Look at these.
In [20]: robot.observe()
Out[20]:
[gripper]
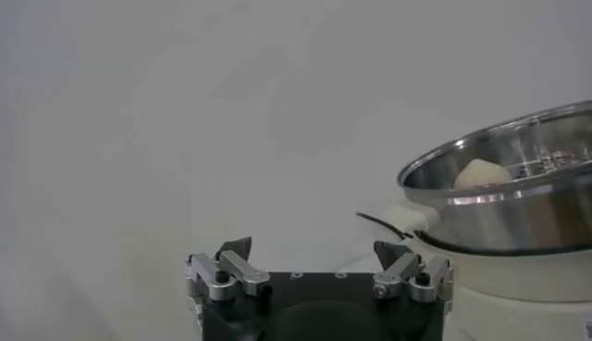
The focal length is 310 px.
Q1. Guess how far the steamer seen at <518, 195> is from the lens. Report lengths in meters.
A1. 0.281 metres

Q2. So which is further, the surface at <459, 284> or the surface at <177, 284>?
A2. the surface at <177, 284>

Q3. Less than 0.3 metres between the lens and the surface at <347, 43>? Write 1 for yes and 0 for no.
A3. 0

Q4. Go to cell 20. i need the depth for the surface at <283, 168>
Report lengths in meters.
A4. 0.714 metres

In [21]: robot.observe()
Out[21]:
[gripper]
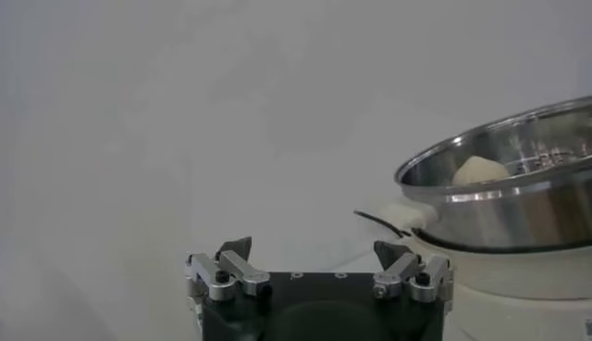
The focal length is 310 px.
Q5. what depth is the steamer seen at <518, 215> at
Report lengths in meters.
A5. 0.284 metres

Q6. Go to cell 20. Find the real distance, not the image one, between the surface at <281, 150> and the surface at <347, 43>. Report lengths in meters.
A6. 0.287 metres

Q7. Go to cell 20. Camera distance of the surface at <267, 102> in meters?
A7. 0.697 metres

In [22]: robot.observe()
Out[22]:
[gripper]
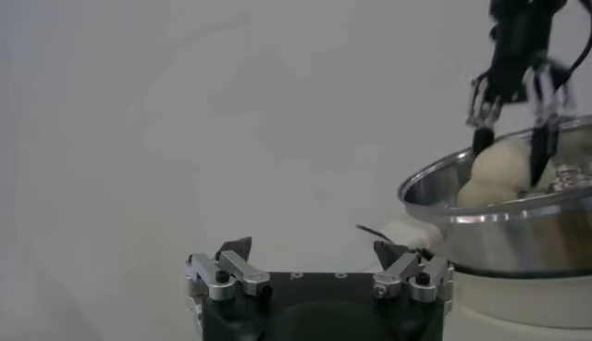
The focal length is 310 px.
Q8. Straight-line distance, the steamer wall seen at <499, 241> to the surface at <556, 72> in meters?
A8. 0.177 metres

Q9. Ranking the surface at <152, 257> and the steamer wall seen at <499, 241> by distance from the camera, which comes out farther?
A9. the surface at <152, 257>

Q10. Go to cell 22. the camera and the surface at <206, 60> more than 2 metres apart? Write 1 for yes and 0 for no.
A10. 0

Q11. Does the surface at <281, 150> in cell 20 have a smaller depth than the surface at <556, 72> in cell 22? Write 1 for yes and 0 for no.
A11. 0

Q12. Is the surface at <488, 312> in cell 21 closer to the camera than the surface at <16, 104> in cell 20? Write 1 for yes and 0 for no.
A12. 1

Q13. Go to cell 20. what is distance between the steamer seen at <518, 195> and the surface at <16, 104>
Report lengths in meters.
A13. 0.930 metres

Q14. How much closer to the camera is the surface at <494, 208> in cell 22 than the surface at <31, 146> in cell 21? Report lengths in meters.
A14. 0.385 metres

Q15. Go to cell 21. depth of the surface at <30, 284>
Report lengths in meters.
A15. 0.686 metres

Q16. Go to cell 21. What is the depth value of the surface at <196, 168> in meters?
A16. 0.696 metres

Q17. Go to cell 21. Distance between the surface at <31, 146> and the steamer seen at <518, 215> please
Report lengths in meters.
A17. 0.888 metres

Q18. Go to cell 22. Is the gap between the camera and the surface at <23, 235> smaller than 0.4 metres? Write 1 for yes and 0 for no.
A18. 0

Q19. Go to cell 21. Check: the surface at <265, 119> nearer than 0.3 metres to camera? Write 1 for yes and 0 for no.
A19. 0

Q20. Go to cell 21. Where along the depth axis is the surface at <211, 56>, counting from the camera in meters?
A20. 0.675 metres

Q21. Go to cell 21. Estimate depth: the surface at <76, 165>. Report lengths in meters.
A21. 0.677 metres

